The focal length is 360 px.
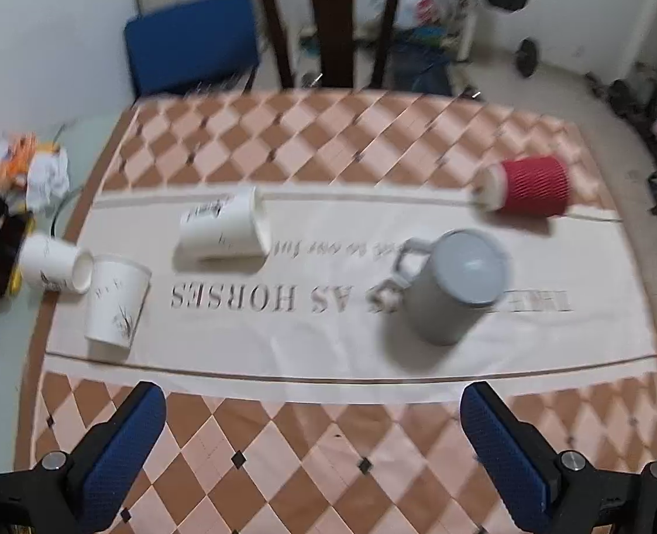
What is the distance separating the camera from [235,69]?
1.024m

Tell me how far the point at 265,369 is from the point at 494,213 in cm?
33.6

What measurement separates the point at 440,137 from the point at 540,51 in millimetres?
2269

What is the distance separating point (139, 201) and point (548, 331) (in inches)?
21.15

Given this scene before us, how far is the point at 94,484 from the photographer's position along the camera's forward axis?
0.059 metres

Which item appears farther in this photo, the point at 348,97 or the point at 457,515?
the point at 348,97

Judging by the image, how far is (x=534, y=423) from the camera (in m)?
0.308

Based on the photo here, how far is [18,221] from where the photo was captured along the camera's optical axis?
1.320 feet

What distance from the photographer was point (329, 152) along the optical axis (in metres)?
0.471

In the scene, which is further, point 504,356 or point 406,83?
point 406,83

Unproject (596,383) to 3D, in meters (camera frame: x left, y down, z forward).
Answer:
(-0.321, 0.134, 0.324)

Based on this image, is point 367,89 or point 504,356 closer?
point 504,356

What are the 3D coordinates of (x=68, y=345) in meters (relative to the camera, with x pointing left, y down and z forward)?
(0.303, 0.089, 0.334)

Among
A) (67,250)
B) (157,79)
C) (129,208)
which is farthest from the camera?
(157,79)

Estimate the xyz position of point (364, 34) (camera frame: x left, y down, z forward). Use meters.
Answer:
(-0.224, -1.360, 1.795)

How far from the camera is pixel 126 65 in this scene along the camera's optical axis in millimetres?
913

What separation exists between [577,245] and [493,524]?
14.42 inches

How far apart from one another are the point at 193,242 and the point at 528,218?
0.417m

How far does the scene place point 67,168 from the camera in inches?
18.54

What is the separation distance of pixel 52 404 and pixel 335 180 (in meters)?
0.442

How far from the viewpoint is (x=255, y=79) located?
1.161m

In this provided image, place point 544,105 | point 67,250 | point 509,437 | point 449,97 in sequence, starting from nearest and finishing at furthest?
point 509,437
point 67,250
point 449,97
point 544,105

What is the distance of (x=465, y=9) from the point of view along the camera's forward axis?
1.498 meters
